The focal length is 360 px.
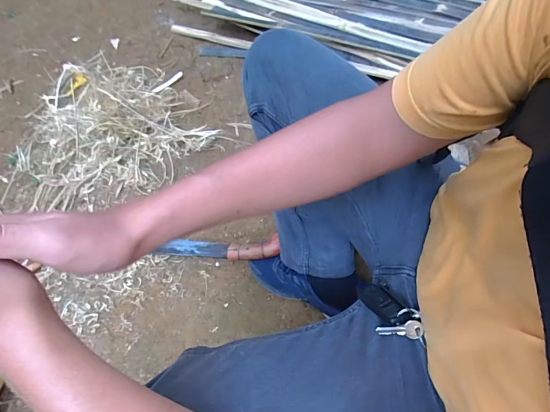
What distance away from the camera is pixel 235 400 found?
31.7cm

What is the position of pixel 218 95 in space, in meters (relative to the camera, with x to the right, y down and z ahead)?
(-0.158, -0.311, 1.027)

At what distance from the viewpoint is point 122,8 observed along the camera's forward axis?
52.14 inches

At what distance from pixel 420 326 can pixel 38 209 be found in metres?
0.94

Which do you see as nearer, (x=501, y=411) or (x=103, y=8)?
(x=501, y=411)

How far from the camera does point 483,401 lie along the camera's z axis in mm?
254

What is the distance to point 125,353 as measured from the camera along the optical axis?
2.450 ft

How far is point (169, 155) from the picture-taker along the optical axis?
3.090 feet

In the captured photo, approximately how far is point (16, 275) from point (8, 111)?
118.4 cm

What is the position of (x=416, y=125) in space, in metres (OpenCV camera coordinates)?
(0.127, -0.072, 0.323)

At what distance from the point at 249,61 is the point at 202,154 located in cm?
43.8

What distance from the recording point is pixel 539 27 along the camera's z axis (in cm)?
22.7

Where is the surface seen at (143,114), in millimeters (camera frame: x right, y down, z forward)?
(-342, -239, 960)

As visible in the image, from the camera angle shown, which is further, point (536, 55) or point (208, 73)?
point (208, 73)

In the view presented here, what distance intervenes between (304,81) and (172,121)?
0.59 metres

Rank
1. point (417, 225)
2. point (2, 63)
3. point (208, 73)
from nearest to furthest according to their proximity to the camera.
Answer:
point (417, 225), point (208, 73), point (2, 63)

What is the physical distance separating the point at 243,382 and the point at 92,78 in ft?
3.12

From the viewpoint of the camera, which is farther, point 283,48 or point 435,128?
point 283,48

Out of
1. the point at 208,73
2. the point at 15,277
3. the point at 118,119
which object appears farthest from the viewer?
the point at 208,73

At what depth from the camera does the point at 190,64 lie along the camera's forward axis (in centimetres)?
109.8

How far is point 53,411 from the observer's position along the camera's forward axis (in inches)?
8.78

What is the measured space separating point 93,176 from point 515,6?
36.58 inches

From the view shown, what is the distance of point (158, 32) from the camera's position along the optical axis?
1.23 m
